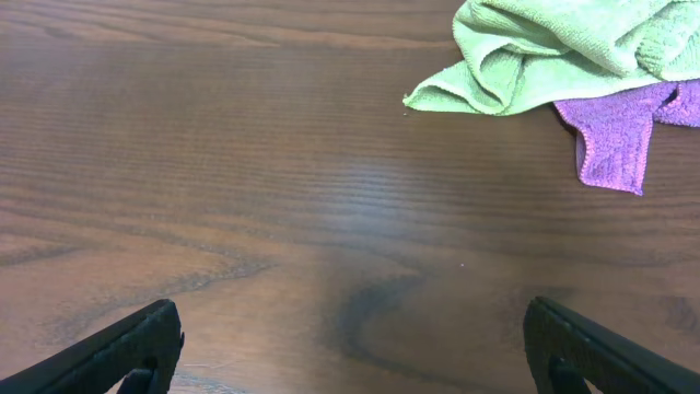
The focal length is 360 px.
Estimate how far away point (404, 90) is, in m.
0.256
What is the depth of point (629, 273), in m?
0.187
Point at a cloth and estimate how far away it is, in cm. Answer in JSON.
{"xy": [610, 119], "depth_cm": 20.9}
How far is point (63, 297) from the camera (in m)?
0.187
